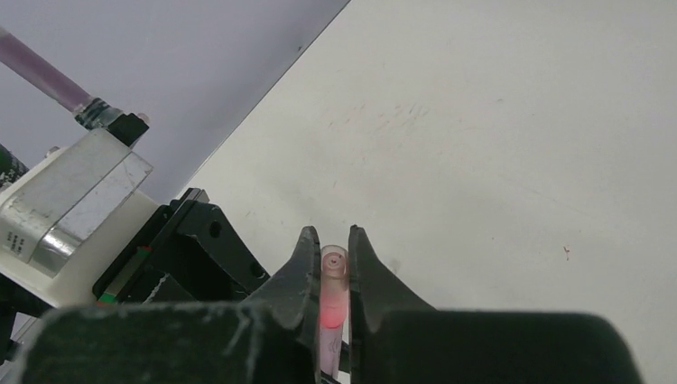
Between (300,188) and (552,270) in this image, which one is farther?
(300,188)

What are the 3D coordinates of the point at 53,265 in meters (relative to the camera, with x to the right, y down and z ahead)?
(-0.094, 0.024, 0.128)

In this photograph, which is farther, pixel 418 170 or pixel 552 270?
pixel 418 170

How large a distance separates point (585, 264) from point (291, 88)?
461 mm

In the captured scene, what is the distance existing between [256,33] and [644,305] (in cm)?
63.4

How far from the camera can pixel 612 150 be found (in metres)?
0.33

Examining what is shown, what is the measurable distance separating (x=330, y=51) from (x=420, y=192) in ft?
1.03

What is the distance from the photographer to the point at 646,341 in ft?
0.85

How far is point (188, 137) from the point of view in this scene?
0.67m

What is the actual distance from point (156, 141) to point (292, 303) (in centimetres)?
64.0

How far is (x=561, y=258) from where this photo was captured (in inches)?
12.17

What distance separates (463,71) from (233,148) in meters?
0.35

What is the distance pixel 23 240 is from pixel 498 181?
35.2cm

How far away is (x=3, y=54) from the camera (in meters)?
0.13

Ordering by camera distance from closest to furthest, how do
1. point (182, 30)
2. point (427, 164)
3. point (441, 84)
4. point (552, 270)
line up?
point (552, 270), point (427, 164), point (441, 84), point (182, 30)

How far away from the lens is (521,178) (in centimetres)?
35.8

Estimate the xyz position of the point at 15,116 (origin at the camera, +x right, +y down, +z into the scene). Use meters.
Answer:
(-0.426, -0.100, 0.512)

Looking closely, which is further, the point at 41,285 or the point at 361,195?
the point at 361,195

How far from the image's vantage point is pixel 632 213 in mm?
302

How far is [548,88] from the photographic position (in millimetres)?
391

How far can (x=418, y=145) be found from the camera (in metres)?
0.43

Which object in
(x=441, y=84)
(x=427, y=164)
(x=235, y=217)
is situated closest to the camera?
(x=427, y=164)

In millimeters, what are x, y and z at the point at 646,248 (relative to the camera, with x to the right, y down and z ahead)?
(230, 42, 286)
